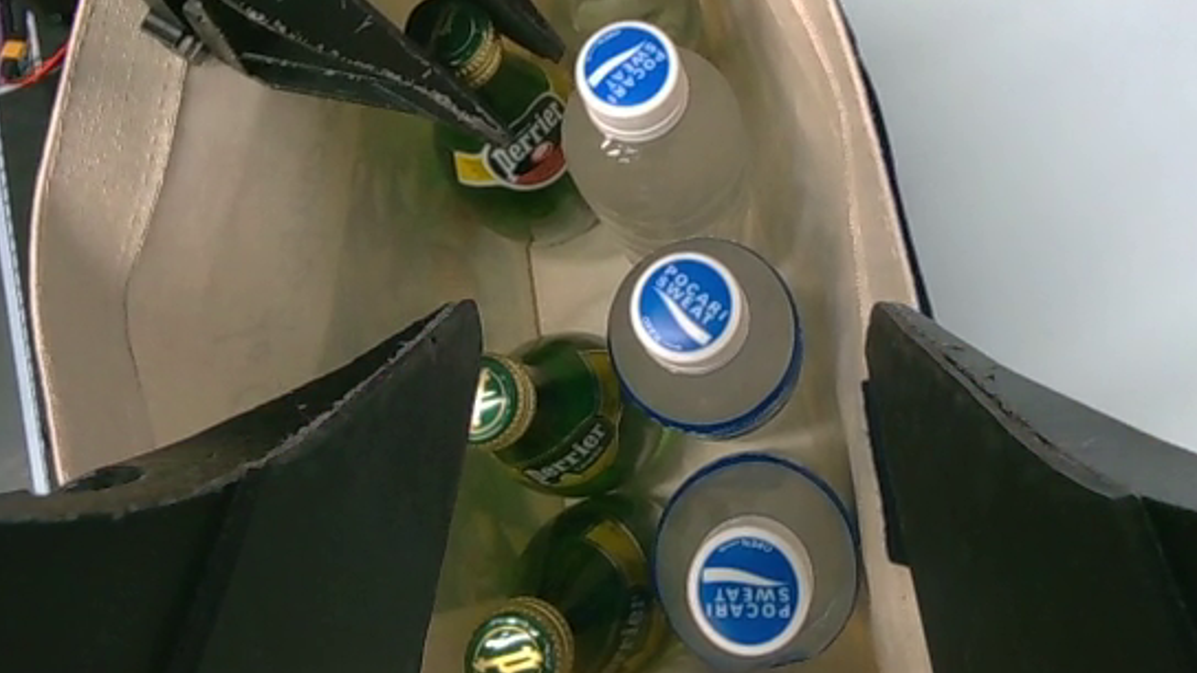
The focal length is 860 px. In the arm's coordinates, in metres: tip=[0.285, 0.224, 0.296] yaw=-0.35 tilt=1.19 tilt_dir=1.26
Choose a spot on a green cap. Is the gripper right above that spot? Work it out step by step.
Green cap: pixel (520, 649)
Going straight down, the gripper lands at: (705, 374)
Error right in the image ≈ -0.051 m
Error up in the image ≈ -0.070 m
Image right, in the arm's axes = (cos(yaw), sin(yaw)) = (cos(-0.35), sin(-0.35)) = (0.939, -0.343)
Image up, in the arm's axes = (-sin(yaw), cos(yaw)) = (0.343, 0.939)
Move = error right × image right + error up × image up = -0.051 × (0.939, -0.343) + (-0.070) × (0.343, 0.939) = (-0.072, -0.048) m
Target = tip + move = (0.285, 0.224) + (-0.072, -0.048) = (0.213, 0.176) m
Length of the move = √((-0.072)² + (-0.048)²) = 0.087 m
Lined up (within 0.02 m)? 0.087 ≥ 0.02, so no
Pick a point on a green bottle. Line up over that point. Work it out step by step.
Green bottle: pixel (553, 414)
Going straight down, the gripper lands at: (705, 374)
Error right in the image ≈ -0.055 m
Error up in the image ≈ -0.005 m
Image right, in the arm's axes = (cos(yaw), sin(yaw)) = (cos(-0.35), sin(-0.35)) = (0.939, -0.343)
Image up, in the arm's axes = (-sin(yaw), cos(yaw)) = (0.343, 0.939)
Move = error right × image right + error up × image up = -0.055 × (0.939, -0.343) + (-0.005) × (0.343, 0.939) = (-0.053, 0.014) m
Target = tip + move = (0.285, 0.224) + (-0.053, 0.014) = (0.232, 0.238) m
Length of the move = √((-0.053)² + 0.014²) = 0.055 m
Lined up already (within 0.02 m)? 0.055 ≥ 0.02, so no
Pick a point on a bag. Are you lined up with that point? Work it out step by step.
Bag: pixel (236, 232)
Going straight down, the gripper lands at: (705, 374)
Error right in the image ≈ -0.127 m
Error up in the image ≈ 0.039 m
Image right, in the arm's axes = (cos(yaw), sin(yaw)) = (cos(-0.35), sin(-0.35)) = (0.939, -0.343)
Image up, in the arm's axes = (-sin(yaw), cos(yaw)) = (0.343, 0.939)
Move = error right × image right + error up × image up = -0.127 × (0.939, -0.343) + 0.039 × (0.343, 0.939) = (-0.106, 0.080) m
Target = tip + move = (0.285, 0.224) + (-0.106, 0.080) = (0.179, 0.304) m
Length of the move = √((-0.106)² + 0.080²) = 0.133 m
Lined up (within 0.02 m)? 0.133 ≥ 0.02, so no
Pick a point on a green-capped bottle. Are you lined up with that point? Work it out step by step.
Green-capped bottle: pixel (515, 183)
Going straight down, the gripper lands at: (705, 374)
Error right in the image ≈ -0.077 m
Error up in the image ≈ 0.084 m
Image right, in the arm's axes = (cos(yaw), sin(yaw)) = (cos(-0.35), sin(-0.35)) = (0.939, -0.343)
Image up, in the arm's axes = (-sin(yaw), cos(yaw)) = (0.343, 0.939)
Move = error right × image right + error up × image up = -0.077 × (0.939, -0.343) + 0.084 × (0.343, 0.939) = (-0.043, 0.105) m
Target = tip + move = (0.285, 0.224) + (-0.043, 0.105) = (0.242, 0.329) m
Length of the move = √((-0.043)² + 0.105²) = 0.113 m
Lined up (within 0.02 m)? 0.113 ≥ 0.02, so no
